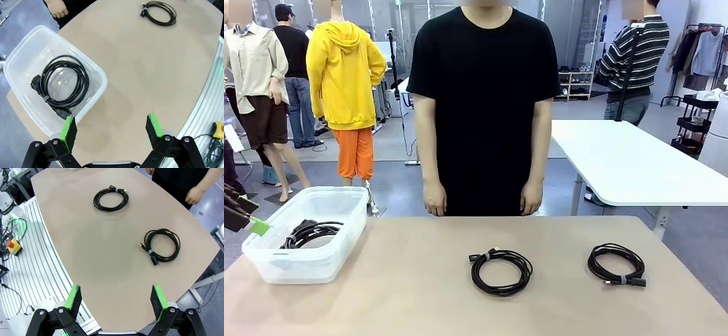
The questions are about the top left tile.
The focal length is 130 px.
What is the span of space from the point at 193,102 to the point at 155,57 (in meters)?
0.215

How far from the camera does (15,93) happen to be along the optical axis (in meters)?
0.288

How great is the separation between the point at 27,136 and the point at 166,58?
5.321ft

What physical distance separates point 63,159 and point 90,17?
1.766ft

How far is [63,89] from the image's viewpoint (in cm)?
40.4

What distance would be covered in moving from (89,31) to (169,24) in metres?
0.334

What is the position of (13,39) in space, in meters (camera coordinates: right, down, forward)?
(-1.703, -0.816, 1.602)

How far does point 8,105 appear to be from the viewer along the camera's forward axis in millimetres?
1322

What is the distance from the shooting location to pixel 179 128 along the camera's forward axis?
0.362 metres

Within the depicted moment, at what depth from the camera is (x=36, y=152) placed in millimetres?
76

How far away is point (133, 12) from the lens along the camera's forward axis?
1.593 ft

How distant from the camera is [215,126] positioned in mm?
355

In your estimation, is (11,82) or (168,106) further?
(168,106)

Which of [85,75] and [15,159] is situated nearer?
[85,75]

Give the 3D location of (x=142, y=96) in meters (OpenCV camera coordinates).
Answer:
(0.100, 0.035, 0.394)

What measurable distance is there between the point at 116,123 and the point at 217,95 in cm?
42.0

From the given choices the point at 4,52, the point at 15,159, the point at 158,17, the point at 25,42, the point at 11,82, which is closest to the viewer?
the point at 11,82

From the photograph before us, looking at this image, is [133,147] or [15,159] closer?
[133,147]

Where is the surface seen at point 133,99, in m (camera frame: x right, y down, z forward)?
(0.069, 0.042, 0.392)

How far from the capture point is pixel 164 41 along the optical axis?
0.444 metres

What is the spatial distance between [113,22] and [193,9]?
0.479m

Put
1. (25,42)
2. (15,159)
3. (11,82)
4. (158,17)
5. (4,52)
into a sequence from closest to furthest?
1. (11,82)
2. (25,42)
3. (158,17)
4. (15,159)
5. (4,52)

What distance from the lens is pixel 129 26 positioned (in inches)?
18.29
